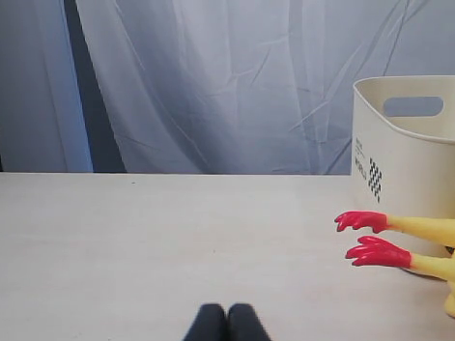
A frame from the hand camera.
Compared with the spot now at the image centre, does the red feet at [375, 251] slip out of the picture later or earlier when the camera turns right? Later.
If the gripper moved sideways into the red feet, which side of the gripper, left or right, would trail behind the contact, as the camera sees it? Left.
